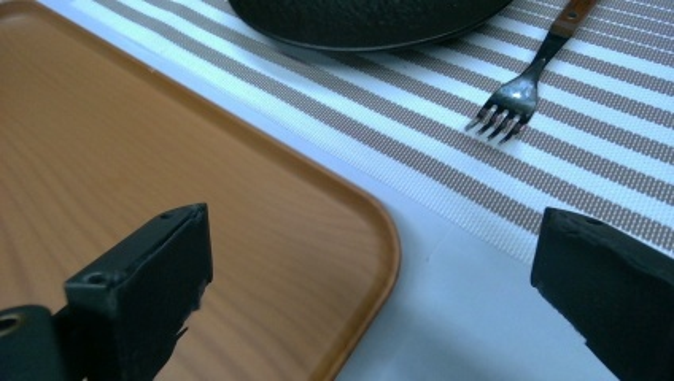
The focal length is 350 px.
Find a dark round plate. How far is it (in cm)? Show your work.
Pixel: (352, 26)
Endpoints: (251, 25), (477, 25)
Size in pixels = 477 − 251 = 226 px
Physical size ≈ 13.3 cm
Depth = focal length × physical size / size in pixels = 350 × 13.3 / 226 = 20.6 cm
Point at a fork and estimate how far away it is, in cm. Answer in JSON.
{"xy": [506, 111], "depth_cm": 18.4}
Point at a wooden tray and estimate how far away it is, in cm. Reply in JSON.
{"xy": [123, 150], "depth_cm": 19.7}
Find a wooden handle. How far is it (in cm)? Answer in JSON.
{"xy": [568, 19], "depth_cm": 20.9}
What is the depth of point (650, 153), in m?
0.163
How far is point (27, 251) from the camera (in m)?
0.171
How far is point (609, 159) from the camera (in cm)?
16.4
